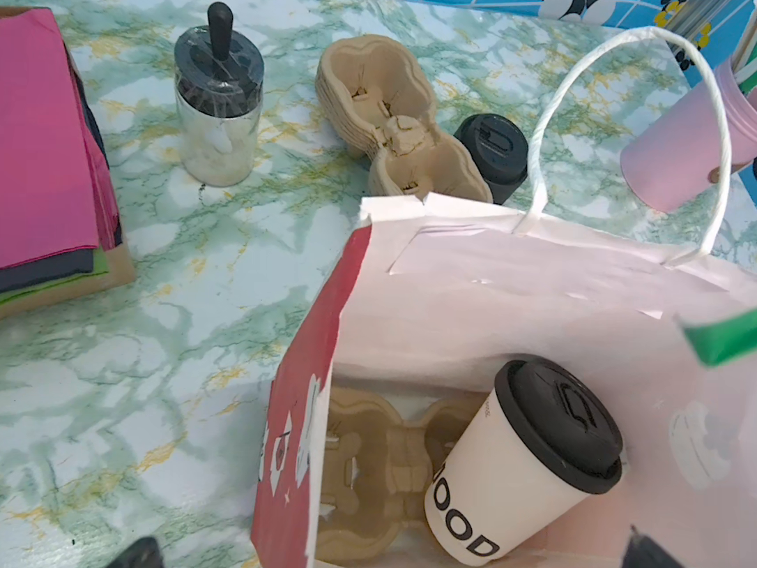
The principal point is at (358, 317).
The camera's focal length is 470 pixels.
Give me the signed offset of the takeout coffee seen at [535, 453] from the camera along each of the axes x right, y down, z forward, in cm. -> (8.0, 8.4, 25.7)
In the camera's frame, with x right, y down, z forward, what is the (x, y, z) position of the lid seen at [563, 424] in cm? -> (9.6, 6.9, 25.9)
